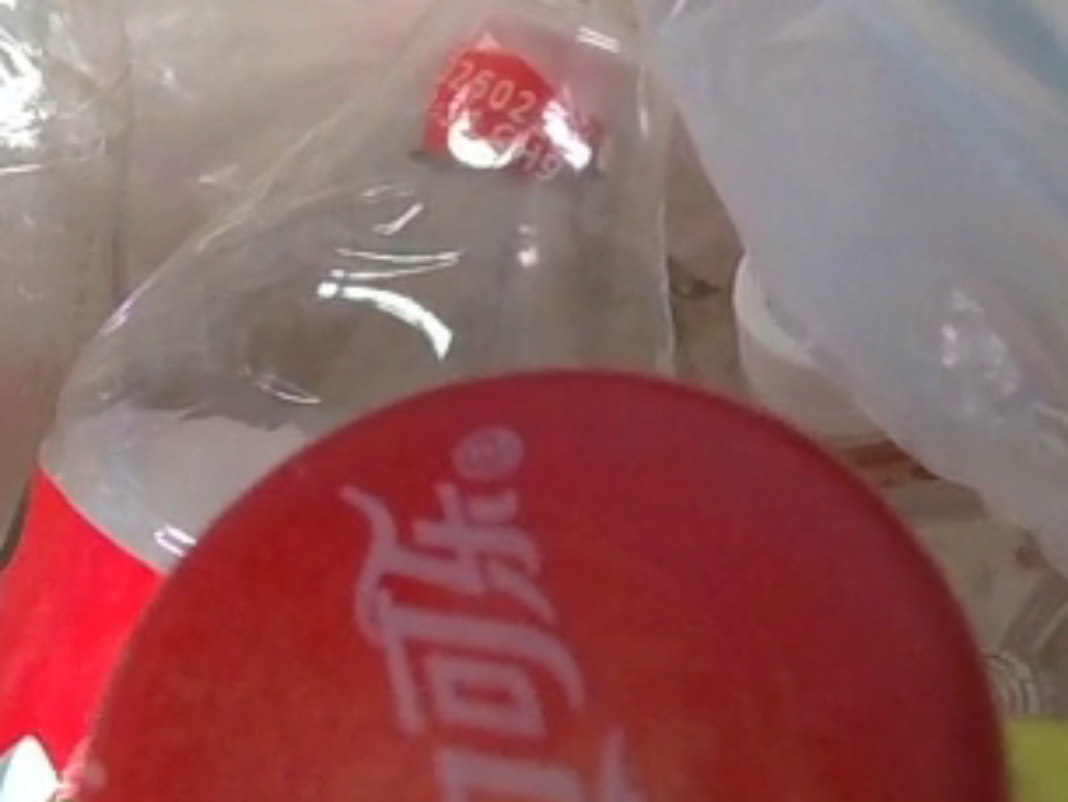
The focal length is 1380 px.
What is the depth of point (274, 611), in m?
0.06
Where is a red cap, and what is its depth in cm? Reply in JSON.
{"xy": [548, 754], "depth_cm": 5.9}
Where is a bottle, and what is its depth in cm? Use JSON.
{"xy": [460, 229], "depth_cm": 14.2}
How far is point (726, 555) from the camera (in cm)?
6.5
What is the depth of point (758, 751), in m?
0.06
